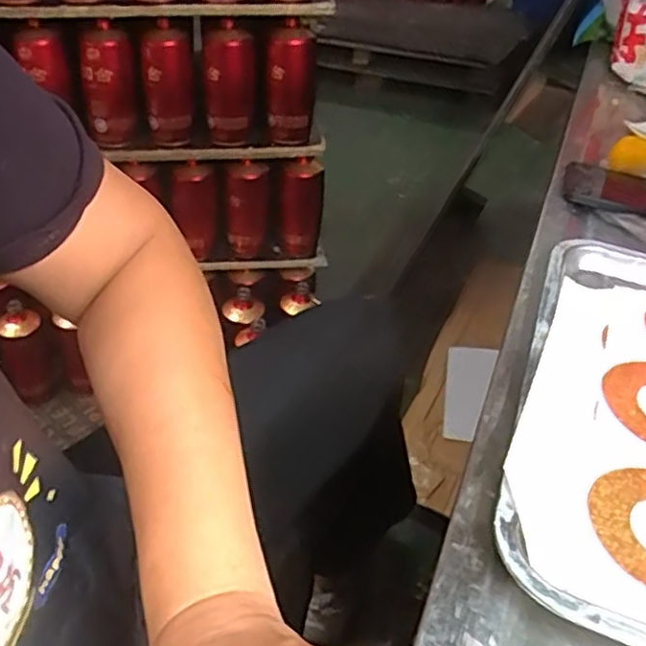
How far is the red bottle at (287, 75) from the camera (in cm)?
107.6
